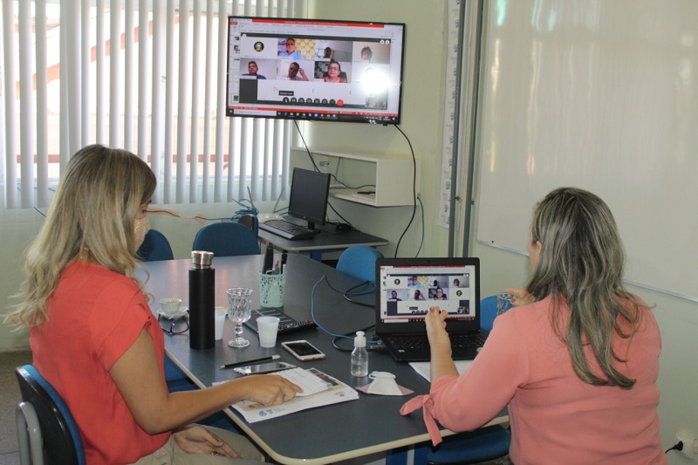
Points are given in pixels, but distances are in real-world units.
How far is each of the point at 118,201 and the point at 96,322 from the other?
286mm

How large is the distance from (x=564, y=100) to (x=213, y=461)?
87.9 inches

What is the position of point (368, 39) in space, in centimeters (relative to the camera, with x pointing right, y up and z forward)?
(12, 117, 422)

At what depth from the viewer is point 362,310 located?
8.94 feet

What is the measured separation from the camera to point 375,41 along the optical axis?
422 centimetres

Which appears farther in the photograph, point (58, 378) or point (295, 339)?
point (295, 339)

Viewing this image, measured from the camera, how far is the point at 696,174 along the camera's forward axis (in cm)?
263

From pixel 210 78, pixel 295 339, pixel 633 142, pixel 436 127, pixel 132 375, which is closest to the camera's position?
pixel 132 375

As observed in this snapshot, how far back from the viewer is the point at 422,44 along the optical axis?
13.8 ft

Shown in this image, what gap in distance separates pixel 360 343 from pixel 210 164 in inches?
131

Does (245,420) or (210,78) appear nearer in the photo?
(245,420)

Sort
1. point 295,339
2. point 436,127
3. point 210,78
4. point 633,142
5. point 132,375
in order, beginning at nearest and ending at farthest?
point 132,375
point 295,339
point 633,142
point 436,127
point 210,78

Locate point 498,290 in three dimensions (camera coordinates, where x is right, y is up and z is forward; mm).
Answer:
(793, -310, 3697)

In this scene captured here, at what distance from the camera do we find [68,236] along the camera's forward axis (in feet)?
5.38

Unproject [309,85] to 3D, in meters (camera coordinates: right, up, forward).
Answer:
(-0.25, 0.91, 4.31)

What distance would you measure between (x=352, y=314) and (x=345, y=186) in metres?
2.46

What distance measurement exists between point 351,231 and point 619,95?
2.29 m

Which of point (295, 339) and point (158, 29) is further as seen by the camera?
point (158, 29)

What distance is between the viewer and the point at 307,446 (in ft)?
5.25

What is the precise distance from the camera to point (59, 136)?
4457 mm

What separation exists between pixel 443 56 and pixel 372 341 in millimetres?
2248

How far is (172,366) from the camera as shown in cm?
291

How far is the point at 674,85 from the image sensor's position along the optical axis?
2707 mm
